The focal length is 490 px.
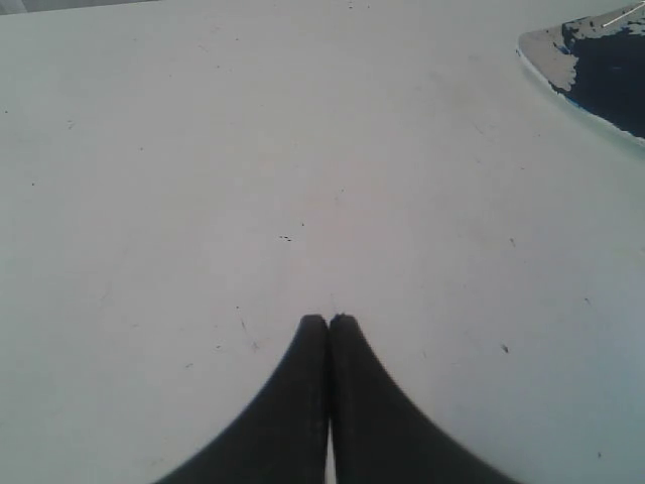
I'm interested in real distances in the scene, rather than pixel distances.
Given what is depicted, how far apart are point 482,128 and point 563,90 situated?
7.4cm

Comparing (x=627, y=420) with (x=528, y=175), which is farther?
(x=528, y=175)

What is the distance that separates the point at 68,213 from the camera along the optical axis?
36.0cm

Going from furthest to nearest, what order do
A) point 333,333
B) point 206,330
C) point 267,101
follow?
point 267,101 → point 206,330 → point 333,333

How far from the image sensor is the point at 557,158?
36.6 cm

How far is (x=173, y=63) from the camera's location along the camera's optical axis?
0.52 metres

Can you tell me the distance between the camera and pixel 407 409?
7.8 centimetres

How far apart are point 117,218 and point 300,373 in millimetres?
301

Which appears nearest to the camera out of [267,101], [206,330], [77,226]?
[206,330]

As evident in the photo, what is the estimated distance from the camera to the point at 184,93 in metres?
0.47

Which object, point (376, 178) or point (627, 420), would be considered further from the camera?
point (376, 178)

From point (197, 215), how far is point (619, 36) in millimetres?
422

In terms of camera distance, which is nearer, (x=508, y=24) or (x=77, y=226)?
(x=77, y=226)

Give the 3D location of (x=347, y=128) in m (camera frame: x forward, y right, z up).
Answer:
(0.413, 0.021, 0.076)

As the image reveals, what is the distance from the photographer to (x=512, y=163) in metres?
0.37

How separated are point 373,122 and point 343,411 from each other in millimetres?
359

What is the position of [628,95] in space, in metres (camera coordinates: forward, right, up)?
(0.401, 0.246, 0.100)

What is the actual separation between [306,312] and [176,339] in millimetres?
73

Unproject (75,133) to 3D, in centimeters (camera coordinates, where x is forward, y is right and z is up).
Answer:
(43.5, -21.4, 7.5)

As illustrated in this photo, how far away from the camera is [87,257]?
1.072 ft

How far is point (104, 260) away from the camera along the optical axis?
324 mm

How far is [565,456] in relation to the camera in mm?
220

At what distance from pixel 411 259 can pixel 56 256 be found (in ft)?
0.76
